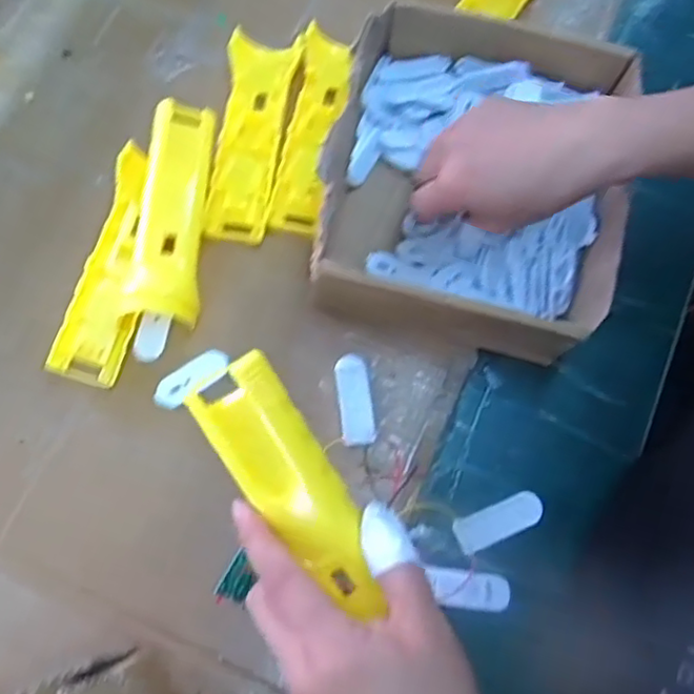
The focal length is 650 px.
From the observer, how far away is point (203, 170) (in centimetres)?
45.3

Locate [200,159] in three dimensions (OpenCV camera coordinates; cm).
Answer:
(-10.2, -13.1, 45.4)

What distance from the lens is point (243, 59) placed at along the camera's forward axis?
1.592ft

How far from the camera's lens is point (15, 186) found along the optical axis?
47.7cm

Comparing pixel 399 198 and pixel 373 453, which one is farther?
pixel 399 198

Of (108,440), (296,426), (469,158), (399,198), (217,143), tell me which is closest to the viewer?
(296,426)

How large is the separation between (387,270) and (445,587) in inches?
8.19

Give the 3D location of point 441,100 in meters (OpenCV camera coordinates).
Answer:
(0.067, -0.175, 0.462)

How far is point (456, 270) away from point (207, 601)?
0.26 m

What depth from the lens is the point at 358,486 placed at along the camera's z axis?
1.352ft

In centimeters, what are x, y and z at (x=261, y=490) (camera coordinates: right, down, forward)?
(-3.9, 6.5, 29.6)

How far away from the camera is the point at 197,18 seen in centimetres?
52.8

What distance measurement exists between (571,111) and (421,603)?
264mm

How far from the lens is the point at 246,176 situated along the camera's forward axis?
0.46m

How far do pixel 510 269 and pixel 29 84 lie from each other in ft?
1.25

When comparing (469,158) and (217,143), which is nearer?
(469,158)

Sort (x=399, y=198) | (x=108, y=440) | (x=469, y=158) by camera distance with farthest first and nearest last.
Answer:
(x=399, y=198) > (x=108, y=440) > (x=469, y=158)

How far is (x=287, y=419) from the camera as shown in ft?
0.96

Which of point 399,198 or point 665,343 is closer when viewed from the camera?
point 665,343

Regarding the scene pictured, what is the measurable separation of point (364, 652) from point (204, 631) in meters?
0.16

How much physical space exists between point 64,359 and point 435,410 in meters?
0.24

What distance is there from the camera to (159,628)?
0.38 metres

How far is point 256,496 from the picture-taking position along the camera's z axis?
0.971 ft
